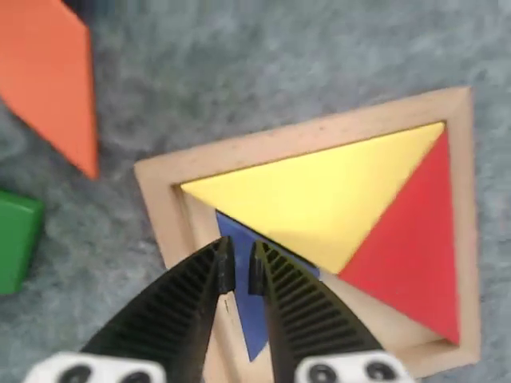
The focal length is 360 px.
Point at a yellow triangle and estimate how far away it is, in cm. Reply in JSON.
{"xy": [316, 203], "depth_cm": 14.1}
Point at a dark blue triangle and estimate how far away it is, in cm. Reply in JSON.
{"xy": [251, 306], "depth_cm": 15.2}
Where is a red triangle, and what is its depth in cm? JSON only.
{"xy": [402, 265], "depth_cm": 15.3}
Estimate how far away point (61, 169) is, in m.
0.138
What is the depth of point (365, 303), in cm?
16.7
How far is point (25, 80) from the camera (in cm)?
12.2
